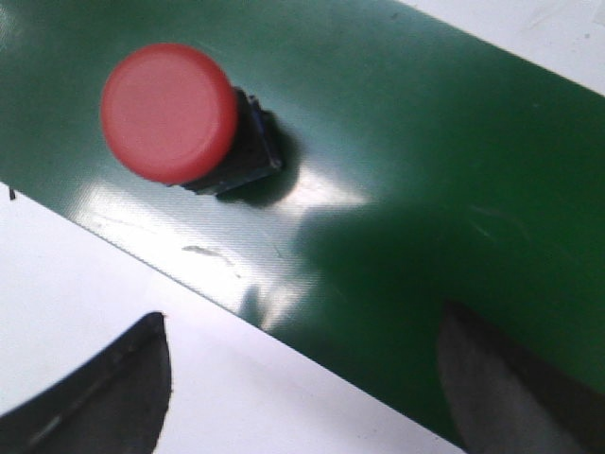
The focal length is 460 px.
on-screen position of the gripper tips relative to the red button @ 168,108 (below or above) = below
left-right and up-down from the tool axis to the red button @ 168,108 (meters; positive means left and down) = (0.037, -0.054)
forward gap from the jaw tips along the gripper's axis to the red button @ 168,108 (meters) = 0.029
